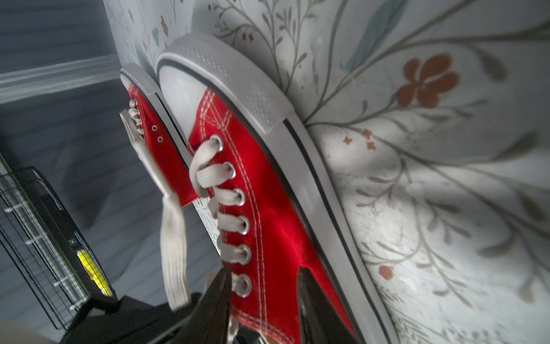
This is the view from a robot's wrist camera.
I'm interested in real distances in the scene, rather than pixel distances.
Q: how far point (157, 308) from point (66, 149)
A: about 71.1 cm
Q: Estimate how far from the lens point (363, 251) is.
A: about 11.5 cm
Q: what depth is point (302, 203) at
A: about 9.8 cm
Q: Roughly how far is point (302, 203) from point (390, 286) in the actual scene?
A: about 7.0 cm
